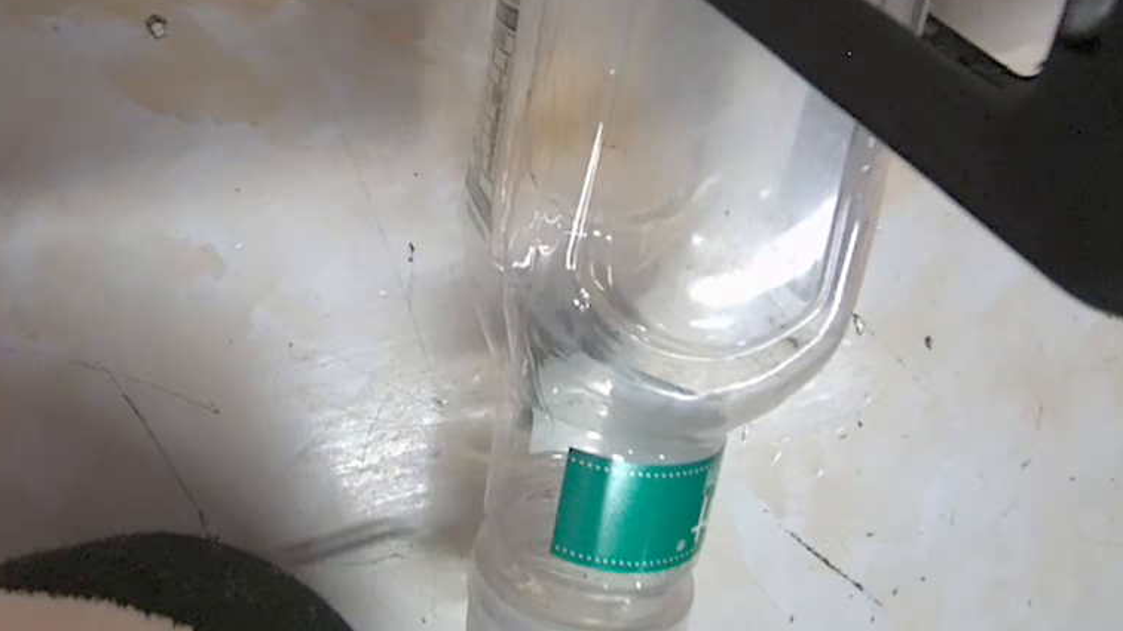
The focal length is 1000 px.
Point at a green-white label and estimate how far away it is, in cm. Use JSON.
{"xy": [627, 520], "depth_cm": 15.6}
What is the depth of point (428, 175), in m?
0.187
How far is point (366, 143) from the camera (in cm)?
18.3
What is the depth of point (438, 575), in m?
0.204
